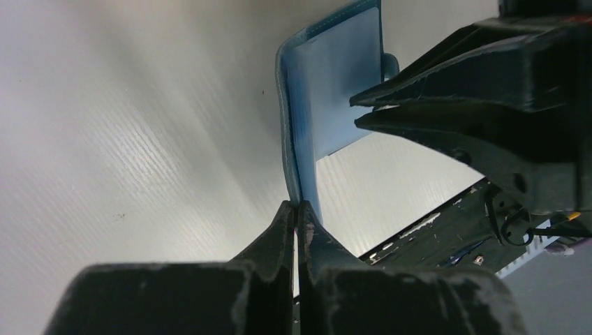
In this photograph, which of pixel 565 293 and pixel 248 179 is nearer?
pixel 248 179

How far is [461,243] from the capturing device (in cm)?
31.0

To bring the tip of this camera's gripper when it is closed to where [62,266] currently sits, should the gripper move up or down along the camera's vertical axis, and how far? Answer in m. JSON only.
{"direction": "down", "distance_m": 0.052}

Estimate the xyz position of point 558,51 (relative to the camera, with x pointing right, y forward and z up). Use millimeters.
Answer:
(72, 83, 32)

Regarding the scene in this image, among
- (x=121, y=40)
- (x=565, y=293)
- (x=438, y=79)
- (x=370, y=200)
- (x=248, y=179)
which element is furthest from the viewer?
(x=565, y=293)

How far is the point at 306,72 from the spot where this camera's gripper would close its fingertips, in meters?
0.083

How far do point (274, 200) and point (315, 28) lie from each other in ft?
0.429

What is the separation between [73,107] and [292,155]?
0.520 feet

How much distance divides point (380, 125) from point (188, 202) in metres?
0.148

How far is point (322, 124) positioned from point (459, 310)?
190 millimetres

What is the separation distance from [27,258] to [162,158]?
0.373 ft

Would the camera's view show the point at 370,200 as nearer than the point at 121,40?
No

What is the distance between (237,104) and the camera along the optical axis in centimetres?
21.6

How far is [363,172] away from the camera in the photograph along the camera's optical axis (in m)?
0.259

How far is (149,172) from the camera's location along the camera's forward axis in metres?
0.212

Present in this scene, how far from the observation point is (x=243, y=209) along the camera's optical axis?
9.38 inches

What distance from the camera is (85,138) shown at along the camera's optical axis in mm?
195

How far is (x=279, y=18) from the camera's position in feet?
0.683

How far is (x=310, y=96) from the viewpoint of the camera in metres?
0.192

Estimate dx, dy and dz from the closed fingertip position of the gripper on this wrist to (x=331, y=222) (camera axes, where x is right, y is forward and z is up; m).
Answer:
(0.028, 0.114, -0.028)

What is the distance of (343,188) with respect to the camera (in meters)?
0.258

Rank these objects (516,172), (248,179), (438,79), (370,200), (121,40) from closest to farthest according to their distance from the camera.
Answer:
(516,172) < (438,79) < (121,40) < (248,179) < (370,200)

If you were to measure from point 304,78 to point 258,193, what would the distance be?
0.100 m

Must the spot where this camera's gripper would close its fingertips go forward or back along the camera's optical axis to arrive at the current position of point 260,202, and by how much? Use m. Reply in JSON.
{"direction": "forward", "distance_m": 0.091}

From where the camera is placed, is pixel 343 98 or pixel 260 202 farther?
pixel 260 202

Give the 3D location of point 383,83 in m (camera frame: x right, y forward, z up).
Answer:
(0.047, 0.172, 0.049)

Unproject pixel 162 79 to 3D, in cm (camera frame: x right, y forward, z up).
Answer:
(-9.2, 19.9, 5.9)
